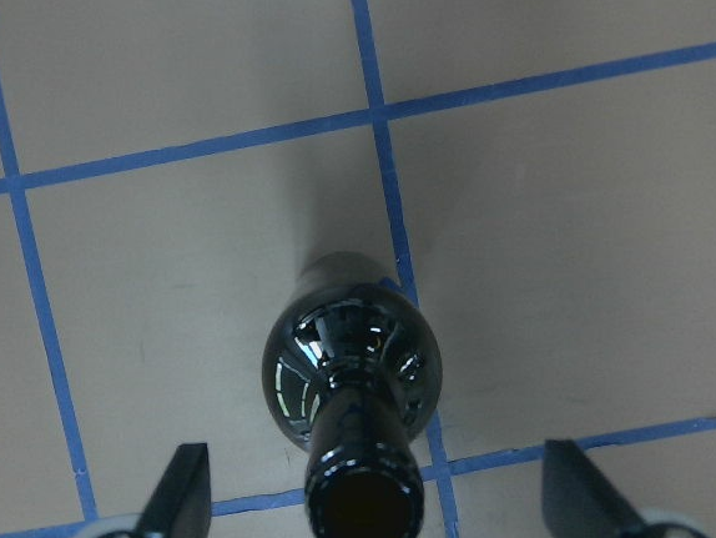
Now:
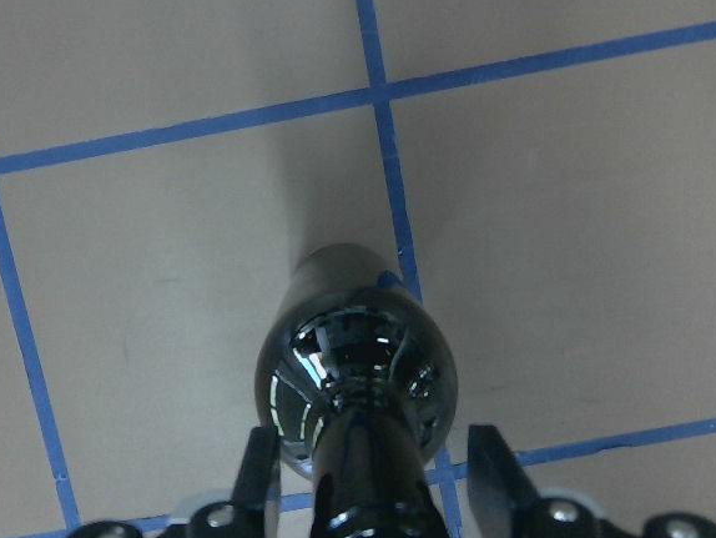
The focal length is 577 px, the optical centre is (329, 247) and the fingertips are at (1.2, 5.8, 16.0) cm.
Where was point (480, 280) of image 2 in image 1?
[473, 286]
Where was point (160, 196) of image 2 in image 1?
[176, 209]
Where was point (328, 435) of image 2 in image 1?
[325, 411]
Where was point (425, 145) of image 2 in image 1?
[421, 161]
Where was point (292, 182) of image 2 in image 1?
[297, 196]
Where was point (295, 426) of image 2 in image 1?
[297, 406]
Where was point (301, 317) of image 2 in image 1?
[302, 309]
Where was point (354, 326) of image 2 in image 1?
[350, 316]
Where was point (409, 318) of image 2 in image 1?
[400, 311]
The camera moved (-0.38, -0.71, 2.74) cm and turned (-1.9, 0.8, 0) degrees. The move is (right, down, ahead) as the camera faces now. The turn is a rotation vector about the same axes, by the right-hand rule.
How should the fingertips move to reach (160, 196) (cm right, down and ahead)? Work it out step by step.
Same point in image 1: (176, 209)
Lens distortion: small
Corrected for the turn = (176, 209) rotated by (1.9, -0.8, 0) degrees = (167, 190)
Disparity in x = 167 − 160 = 7 px, too small to triangulate
Estimated depth ≈ 34.7 cm
Right of the camera = (x − centre x) × depth / focal length = (160 − 329) × 34.7 / 577 = -10.2 cm
Down from the camera = (y − centre y) × depth / focal length = (196 − 247) × 34.7 / 577 = -3.1 cm
From the fingertips = (right, down, depth) − fingertips = (-10.2, -3.1, 34.7) − (1.2, 5.8, 16.0) = (-11.4, -8.9, 18.7) cm
If I closed now, would that point be between the fingertips? no
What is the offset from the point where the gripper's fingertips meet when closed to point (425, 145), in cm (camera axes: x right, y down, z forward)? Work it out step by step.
Same point in image 1: (421, 161)
Lens distortion: small, but there's too little parallax to triangulate reliably
Estimated depth ≈ 34.2 cm
Right of the camera = (x − centre x) × depth / focal length = (425 − 329) × 34.2 / 577 = 5.7 cm
Down from the camera = (y − centre y) × depth / focal length = (145 − 247) × 34.2 / 577 = -6.0 cm
From the fingertips = (right, down, depth) − fingertips = (5.7, -6.0, 34.2) − (1.2, 5.8, 16.0) = (4.5, -11.8, 18.2) cm
If I closed now, would that point be between the fingertips? no
